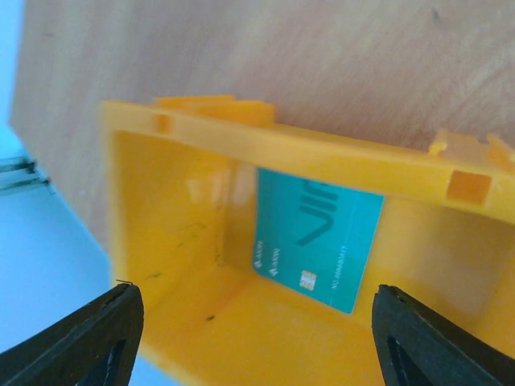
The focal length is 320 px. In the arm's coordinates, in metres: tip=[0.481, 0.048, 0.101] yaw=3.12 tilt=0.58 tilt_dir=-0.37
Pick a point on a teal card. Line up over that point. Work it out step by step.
Teal card: at (315, 227)
Where the gripper would land: (340, 222)
Gap right in the picture: about -0.013 m
Gap up in the picture: about -0.005 m
Picture right, in the arm's axes = (cos(yaw), sin(yaw)) = (cos(3.12), sin(3.12)) = (-1.000, 0.022)
Picture up, in the arm's axes = (-sin(yaw), cos(yaw)) = (-0.022, -1.000)
Move = gap right * picture right + gap up * picture up = -0.013 * (-1.000, 0.022) + (-0.005) * (-0.022, -1.000) = (0.013, 0.005) m
Goal = tip + move = (0.481, 0.048) + (0.013, 0.005) = (0.494, 0.053) m
Distance to move = sqrt(0.013^2 + 0.005^2) = 0.014 m
Lined up before the move (within 0.02 m)? 0.014 < 0.02, so yes
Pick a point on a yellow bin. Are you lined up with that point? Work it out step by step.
Yellow bin: at (224, 325)
Where the gripper would land: (340, 222)
Gap right in the picture: about -0.044 m
Gap up in the picture: about -0.053 m
Picture right, in the arm's axes = (cos(yaw), sin(yaw)) = (cos(3.12), sin(3.12)) = (-1.000, 0.022)
Picture up, in the arm's axes = (-sin(yaw), cos(yaw)) = (-0.022, -1.000)
Move = gap right * picture right + gap up * picture up = -0.044 * (-1.000, 0.022) + (-0.053) * (-0.022, -1.000) = (0.045, 0.052) m
Goal = tip + move = (0.481, 0.048) + (0.045, 0.052) = (0.526, 0.100) m
Distance to move = sqrt(0.045^2 + 0.052^2) = 0.069 m
Lined up (within 0.02 m)? 0.069 >= 0.02, so no
